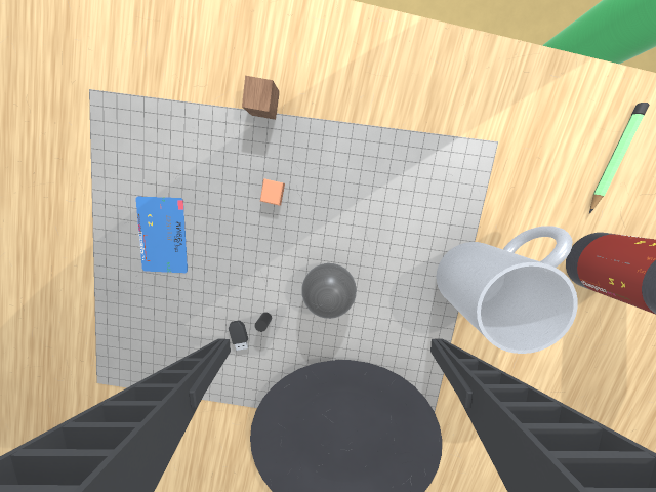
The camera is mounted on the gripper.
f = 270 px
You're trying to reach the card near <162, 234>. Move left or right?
left
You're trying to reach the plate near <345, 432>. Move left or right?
right
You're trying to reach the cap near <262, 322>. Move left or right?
left
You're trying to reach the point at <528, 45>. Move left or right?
right
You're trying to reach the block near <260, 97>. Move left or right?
left
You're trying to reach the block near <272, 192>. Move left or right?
left
